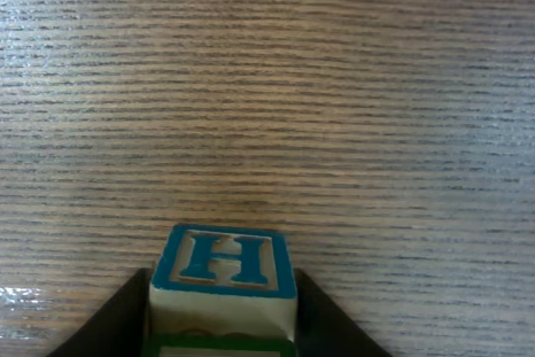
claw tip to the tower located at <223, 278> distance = 19 mm
